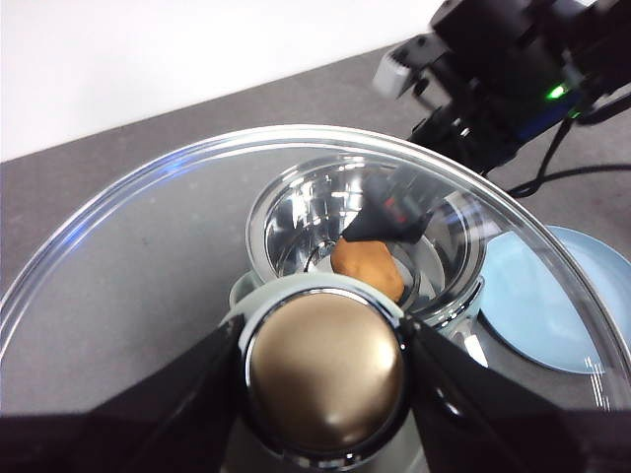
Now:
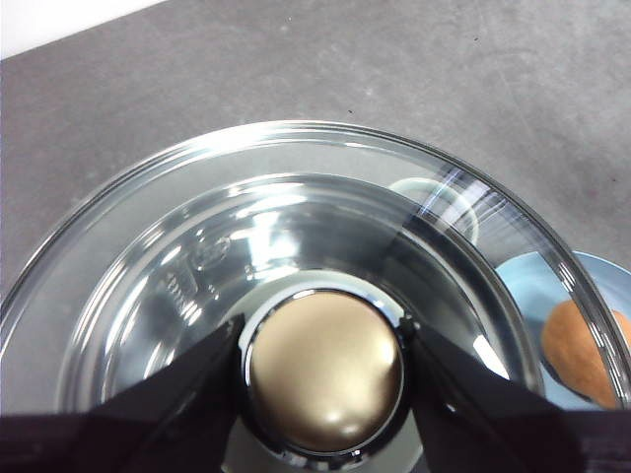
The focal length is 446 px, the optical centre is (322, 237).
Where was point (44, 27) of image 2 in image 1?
[233, 82]
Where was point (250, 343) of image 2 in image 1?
moved
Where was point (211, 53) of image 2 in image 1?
[332, 101]
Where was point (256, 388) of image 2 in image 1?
moved
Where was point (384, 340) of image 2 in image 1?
moved
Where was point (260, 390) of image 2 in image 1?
moved
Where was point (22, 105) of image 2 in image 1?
[216, 125]
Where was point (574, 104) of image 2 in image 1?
[596, 143]
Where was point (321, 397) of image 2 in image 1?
moved
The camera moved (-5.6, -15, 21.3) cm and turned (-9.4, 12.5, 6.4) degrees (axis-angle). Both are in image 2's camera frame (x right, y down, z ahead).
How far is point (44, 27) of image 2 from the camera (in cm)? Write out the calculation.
Same point in image 1: (233, 82)
Lens distortion: small
Corrected for the turn = (233, 82) rotated by (9.4, -12.5, -6.4) degrees = (89, -4)
Disparity in x = 89 - 44 = 45 px
Pixels from centre = 89 - 322 = -233 px
Depth = (focal length · move right - pixels from centre · move ahead) / disparity = (446 · (-5.6) - (-233) · 21.3) / 45 = (-2497.6 - (-4962.9)) / 45 = 2465.3 / 45 = 54.8 cm
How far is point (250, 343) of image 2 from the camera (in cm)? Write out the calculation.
Same point in image 1: it moved, so can't triangulate
Estimated depth ≈ 11.0 cm
